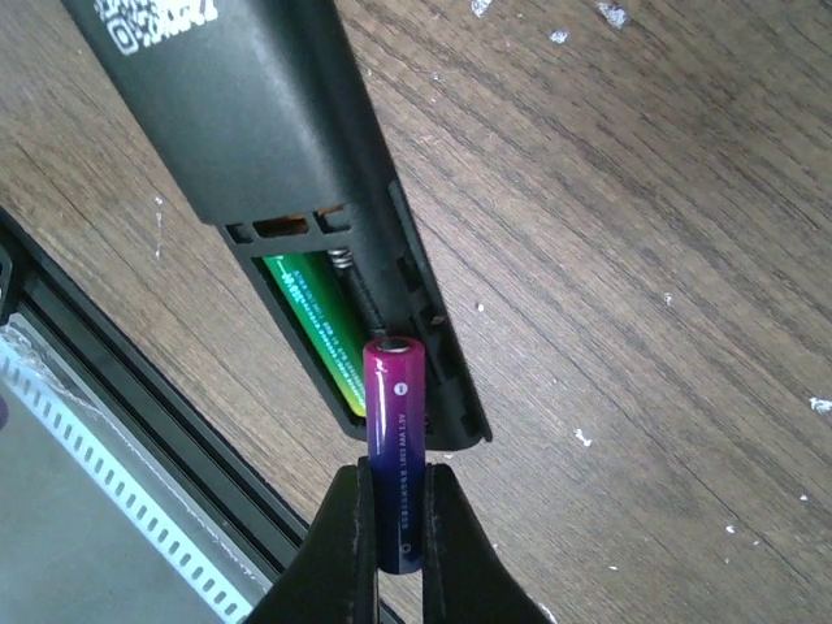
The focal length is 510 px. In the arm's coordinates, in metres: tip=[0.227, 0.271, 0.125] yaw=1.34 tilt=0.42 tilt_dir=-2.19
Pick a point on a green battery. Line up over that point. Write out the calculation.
Green battery: pixel (320, 332)
Where the gripper would land: (421, 495)
Error right in the image ≈ -0.020 m
Error up in the image ≈ 0.029 m
Image right, in the arm's axes = (cos(yaw), sin(yaw)) = (cos(1.34), sin(1.34)) = (0.229, 0.973)
Image up, in the arm's axes = (-sin(yaw), cos(yaw)) = (-0.973, 0.229)
Move = error right × image right + error up × image up = -0.020 × (0.229, 0.973) + 0.029 × (-0.973, 0.229) = (-0.033, -0.013) m
New position = tip + move = (0.227, 0.271) + (-0.033, -0.013) = (0.194, 0.258) m
Distance to move = √((-0.033)² + (-0.013)²) = 0.035 m
Lined up before the move (within 0.02 m)? 0.035 ≥ 0.02, so no
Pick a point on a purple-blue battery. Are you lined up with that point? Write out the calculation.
Purple-blue battery: pixel (394, 429)
Where the gripper would land: (421, 495)
Error right in the image ≈ -0.001 m
Error up in the image ≈ 0.018 m
Image right, in the arm's axes = (cos(yaw), sin(yaw)) = (cos(1.34), sin(1.34)) = (0.229, 0.973)
Image up, in the arm's axes = (-sin(yaw), cos(yaw)) = (-0.973, 0.229)
Move = error right × image right + error up × image up = -0.001 × (0.229, 0.973) + 0.018 × (-0.973, 0.229) = (-0.018, 0.003) m
New position = tip + move = (0.227, 0.271) + (-0.018, 0.003) = (0.209, 0.274) m
Distance to move = √((-0.018)² + 0.003²) = 0.018 m
Lined up (within 0.02 m)? 0.018 < 0.02, so yes
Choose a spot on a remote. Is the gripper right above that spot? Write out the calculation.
Remote: pixel (247, 117)
Where the gripper would land: (421, 495)
Error right in the image ≈ -0.018 m
Error up in the image ≈ 0.066 m
Image right, in the arm's axes = (cos(yaw), sin(yaw)) = (cos(1.34), sin(1.34)) = (0.229, 0.973)
Image up, in the arm's axes = (-sin(yaw), cos(yaw)) = (-0.973, 0.229)
Move = error right × image right + error up × image up = -0.018 × (0.229, 0.973) + 0.066 × (-0.973, 0.229) = (-0.068, -0.002) m
New position = tip + move = (0.227, 0.271) + (-0.068, -0.002) = (0.159, 0.269) m
Distance to move = √((-0.068)² + (-0.002)²) = 0.068 m
Lined up (within 0.02 m)? 0.068 ≥ 0.02, so no
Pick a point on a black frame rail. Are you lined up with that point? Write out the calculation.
Black frame rail: pixel (144, 429)
Where the gripper would land: (421, 495)
Error right in the image ≈ -0.235 m
Error up in the image ≈ -0.098 m (as if seen from straight overhead; perspective puts the point's pixel above the landing spot)
Image right, in the arm's axes = (cos(yaw), sin(yaw)) = (cos(1.34), sin(1.34)) = (0.229, 0.973)
Image up, in the arm's axes = (-sin(yaw), cos(yaw)) = (-0.973, 0.229)
Move = error right × image right + error up × image up = -0.235 × (0.229, 0.973) + (-0.098) × (-0.973, 0.229) = (0.042, -0.251) m
New position = tip + move = (0.227, 0.271) + (0.042, -0.251) = (0.269, 0.020) m
Distance to move = √(0.042² + (-0.251)²) = 0.254 m
Lined up (within 0.02 m)? 0.254 ≥ 0.02, so no
